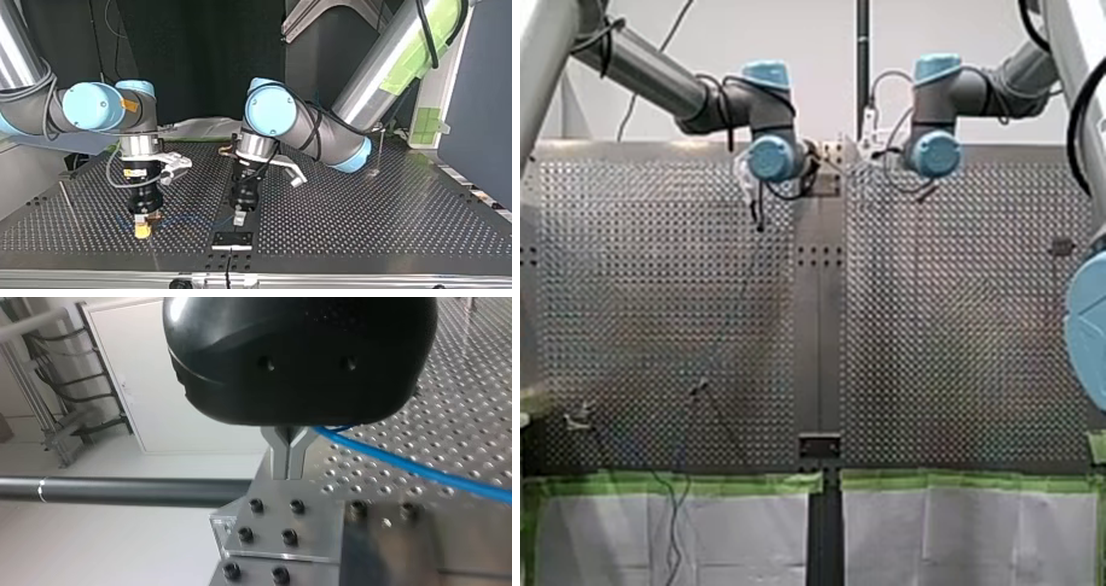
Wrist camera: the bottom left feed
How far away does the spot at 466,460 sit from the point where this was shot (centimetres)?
Looks like 28.0 centimetres.

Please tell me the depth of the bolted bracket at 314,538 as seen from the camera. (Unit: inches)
It's roughly 9.1 inches from the lens.

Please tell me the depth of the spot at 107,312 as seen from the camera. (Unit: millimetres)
About 1462 millimetres from the camera.

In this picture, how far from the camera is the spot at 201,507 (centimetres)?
35.7 centimetres, roughly.

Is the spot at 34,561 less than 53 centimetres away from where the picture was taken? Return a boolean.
False

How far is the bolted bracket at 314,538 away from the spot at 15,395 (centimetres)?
Roughly 245.0 centimetres.

